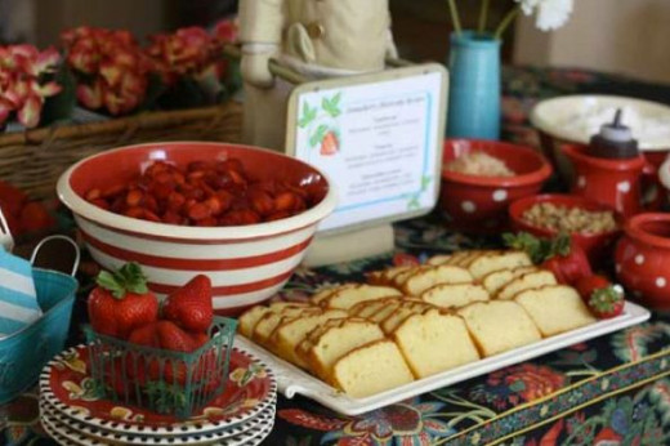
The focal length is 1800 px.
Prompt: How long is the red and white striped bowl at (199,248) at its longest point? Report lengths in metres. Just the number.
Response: 0.26

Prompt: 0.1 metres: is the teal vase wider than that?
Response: Nope

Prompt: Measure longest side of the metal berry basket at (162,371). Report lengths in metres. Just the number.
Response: 0.12

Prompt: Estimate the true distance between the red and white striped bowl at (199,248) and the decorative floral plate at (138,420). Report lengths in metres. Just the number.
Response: 0.25

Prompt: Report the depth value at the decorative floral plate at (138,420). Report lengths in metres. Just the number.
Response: 1.61

